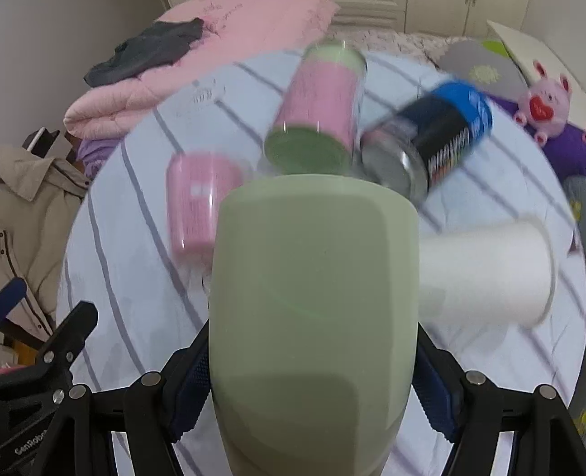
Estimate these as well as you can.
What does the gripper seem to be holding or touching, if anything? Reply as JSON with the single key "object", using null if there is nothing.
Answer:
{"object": "green rounded cylinder"}
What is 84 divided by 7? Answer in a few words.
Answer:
It is 12.
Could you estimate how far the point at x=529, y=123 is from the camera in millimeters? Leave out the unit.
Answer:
373
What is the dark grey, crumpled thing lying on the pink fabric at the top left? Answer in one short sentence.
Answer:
It looks like a piece of grey cloth.
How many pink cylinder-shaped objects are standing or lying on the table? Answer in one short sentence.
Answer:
There are two pink cylinder-shaped objects on the table.
